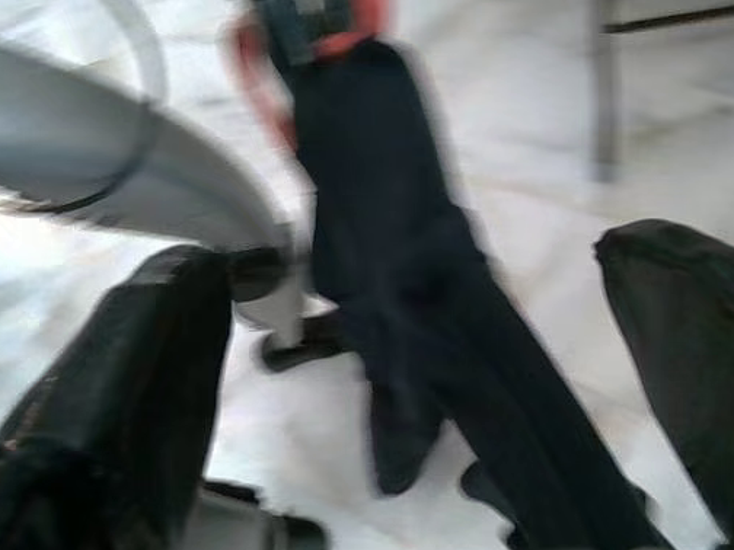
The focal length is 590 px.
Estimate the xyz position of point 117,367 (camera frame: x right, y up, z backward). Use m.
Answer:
(-0.026, -0.010, -0.063)

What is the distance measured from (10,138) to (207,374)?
1.071 feet

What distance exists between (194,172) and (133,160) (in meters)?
0.049

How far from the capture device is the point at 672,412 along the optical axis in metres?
0.083

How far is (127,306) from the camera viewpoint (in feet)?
0.240

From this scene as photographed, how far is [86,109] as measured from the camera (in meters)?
0.368

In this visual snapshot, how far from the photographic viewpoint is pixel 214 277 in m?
0.092

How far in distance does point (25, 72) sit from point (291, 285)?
31.1 cm

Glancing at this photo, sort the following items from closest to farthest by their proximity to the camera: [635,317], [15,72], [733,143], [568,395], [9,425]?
[9,425]
[635,317]
[568,395]
[15,72]
[733,143]

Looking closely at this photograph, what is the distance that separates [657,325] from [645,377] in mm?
12

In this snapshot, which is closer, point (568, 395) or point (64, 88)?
point (568, 395)

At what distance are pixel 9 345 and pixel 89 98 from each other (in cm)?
78.5

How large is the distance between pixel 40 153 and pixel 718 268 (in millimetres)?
379

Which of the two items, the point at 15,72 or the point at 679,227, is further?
the point at 15,72

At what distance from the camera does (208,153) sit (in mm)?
448

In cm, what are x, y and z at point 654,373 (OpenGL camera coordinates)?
(4.4, -1.5, -8.7)

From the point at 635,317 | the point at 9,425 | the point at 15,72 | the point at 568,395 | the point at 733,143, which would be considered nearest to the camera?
the point at 9,425

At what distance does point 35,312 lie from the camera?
3.318 feet

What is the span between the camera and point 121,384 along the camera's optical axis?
0.202ft

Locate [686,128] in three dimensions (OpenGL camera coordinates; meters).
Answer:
(0.543, 0.249, -0.967)

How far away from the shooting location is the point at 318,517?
0.822 meters

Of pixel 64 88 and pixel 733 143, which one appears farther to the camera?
pixel 733 143

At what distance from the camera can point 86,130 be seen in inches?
14.48
